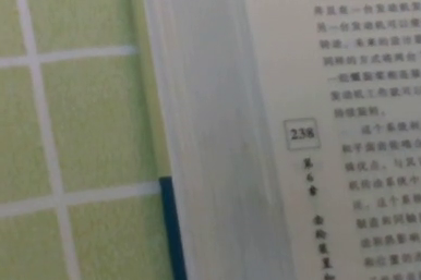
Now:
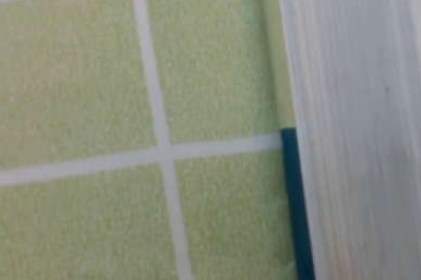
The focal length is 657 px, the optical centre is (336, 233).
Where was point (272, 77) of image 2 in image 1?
[152, 135]
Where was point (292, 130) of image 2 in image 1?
[169, 178]
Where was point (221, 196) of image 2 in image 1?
[110, 235]
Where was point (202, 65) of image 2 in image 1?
[91, 126]
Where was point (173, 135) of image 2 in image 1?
[67, 185]
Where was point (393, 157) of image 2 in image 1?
[252, 199]
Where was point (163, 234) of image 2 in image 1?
[59, 269]
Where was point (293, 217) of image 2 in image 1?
[172, 250]
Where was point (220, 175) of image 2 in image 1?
[109, 218]
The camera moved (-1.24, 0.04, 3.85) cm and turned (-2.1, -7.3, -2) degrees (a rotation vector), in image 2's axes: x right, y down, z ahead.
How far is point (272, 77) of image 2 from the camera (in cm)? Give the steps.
Same point in image 1: (152, 135)
Lens distortion: small
Corrected for the turn = (152, 135) rotated by (2.1, 7.3, 2) degrees = (243, 108)
Disparity in y = 108 − 77 = 31 px
Pixels from centre = 108 − 233 = -125 px
Depth = (focal length × move down − pixels from centre × move ahead) / disparity = (657 × 0.04 − (-125) × 3.85) / 31 = (26.28 − (-481.25)) / 31 = 507.53 / 31 = 16.4 cm
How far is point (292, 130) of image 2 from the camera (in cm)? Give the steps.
Same point in image 1: (169, 178)
Lens distortion: small
Corrected for the turn = (169, 178) rotated by (2.1, 7.3, 2) degrees = (258, 151)
Disparity in x = 258 − 292 = -34 px
Pixels from centre = 258 − 336 = -78 px
Depth = (focal length × move right − pixels from centre × move ahead) / disparity = (657 × (-1.24) − (-78) × 3.85) / (-34) = (-814.68 − (-300.3)) / (-34) = -514.38 / (-34) = 15.1 cm
